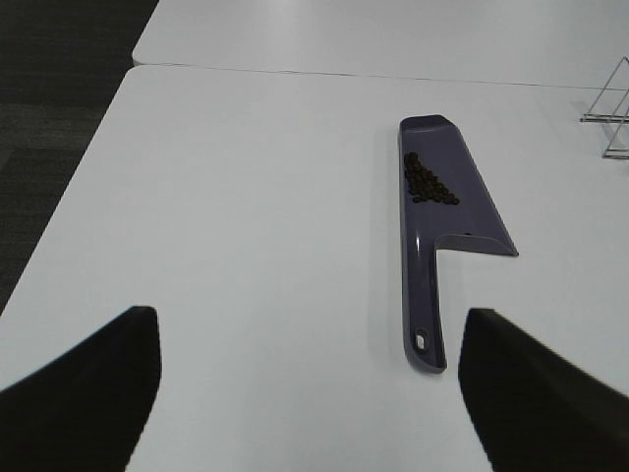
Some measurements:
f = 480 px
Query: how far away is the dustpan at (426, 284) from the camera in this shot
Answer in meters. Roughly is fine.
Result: 0.43 meters, roughly.
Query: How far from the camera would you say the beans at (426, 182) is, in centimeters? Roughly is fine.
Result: It's about 51 centimeters away.
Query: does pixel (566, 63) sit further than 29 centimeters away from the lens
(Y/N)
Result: Y
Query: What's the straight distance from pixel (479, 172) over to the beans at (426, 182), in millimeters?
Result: Straight line: 65 millimeters.
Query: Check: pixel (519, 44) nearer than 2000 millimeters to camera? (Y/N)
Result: Y
